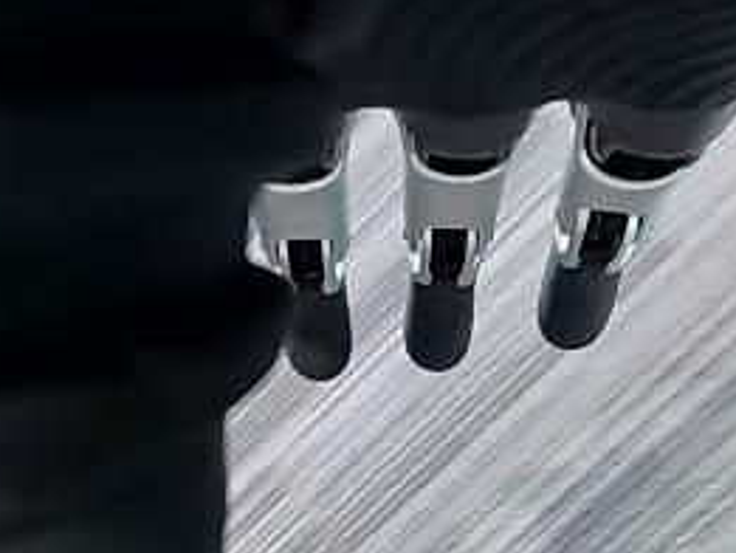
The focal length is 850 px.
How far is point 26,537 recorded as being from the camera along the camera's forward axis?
5.4 cm

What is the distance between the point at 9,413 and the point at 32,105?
1.8 cm

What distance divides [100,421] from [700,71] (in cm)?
6.1

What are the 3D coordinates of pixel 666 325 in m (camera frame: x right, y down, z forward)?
(0.200, 0.034, 0.565)

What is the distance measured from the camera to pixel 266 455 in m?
0.649

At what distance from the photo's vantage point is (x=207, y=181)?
54mm

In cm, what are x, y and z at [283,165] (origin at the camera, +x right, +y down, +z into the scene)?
(-0.6, -0.7, 6.0)

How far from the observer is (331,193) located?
133 millimetres

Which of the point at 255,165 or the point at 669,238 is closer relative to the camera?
the point at 255,165

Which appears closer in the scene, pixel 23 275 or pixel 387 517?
pixel 23 275

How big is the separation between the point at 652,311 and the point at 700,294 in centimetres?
3.2

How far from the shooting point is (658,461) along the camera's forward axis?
1.775ft

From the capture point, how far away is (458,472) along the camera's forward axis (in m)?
0.588

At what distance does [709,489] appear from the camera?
1.722 feet

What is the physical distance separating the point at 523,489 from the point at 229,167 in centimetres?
54.7

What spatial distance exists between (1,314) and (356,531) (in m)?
0.584

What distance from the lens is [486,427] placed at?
0.590 metres

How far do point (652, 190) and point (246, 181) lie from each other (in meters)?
0.081

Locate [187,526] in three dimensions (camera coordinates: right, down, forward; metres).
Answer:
(-0.013, 0.019, 0.061)

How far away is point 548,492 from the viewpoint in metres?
0.561

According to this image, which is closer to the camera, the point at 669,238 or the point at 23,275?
the point at 23,275
